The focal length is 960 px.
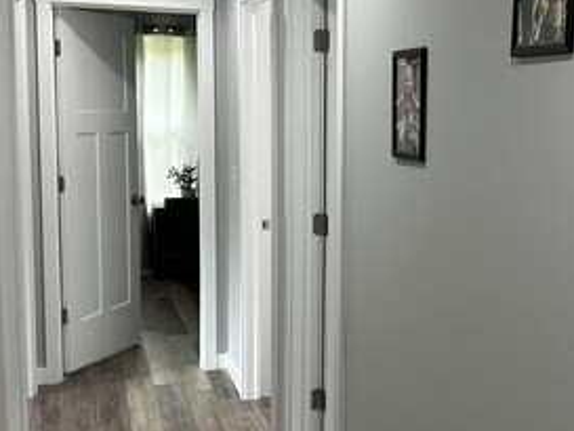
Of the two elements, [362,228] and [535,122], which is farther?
[362,228]

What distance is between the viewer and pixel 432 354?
2309mm

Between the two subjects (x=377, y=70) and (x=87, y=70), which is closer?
(x=377, y=70)

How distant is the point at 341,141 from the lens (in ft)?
9.70

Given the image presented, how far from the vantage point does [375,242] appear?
271 centimetres

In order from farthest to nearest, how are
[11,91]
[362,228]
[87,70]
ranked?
[87,70] → [11,91] → [362,228]

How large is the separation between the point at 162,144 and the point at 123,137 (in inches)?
115

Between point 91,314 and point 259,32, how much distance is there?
200 centimetres

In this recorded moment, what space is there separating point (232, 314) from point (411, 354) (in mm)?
2948

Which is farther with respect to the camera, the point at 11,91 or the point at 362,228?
the point at 11,91

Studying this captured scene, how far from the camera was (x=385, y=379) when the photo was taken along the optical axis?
8.72 ft

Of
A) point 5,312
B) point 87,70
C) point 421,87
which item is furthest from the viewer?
point 87,70

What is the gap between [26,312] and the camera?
4863 millimetres

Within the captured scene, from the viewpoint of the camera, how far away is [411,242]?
2.43 meters

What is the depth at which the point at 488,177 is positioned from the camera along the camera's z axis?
196 cm

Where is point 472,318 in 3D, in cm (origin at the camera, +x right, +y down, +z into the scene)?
(40, 22, 206)

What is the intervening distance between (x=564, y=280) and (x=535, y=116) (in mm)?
315

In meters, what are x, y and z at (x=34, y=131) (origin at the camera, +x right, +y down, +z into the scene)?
(-1.29, -0.44, 5.22)

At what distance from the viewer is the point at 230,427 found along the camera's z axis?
4.59 metres

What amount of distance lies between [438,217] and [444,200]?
6 cm

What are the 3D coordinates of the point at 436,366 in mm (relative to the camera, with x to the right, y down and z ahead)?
(358, 363, 2285)

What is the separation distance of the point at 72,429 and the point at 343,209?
227 cm

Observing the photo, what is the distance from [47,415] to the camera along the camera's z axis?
4861mm
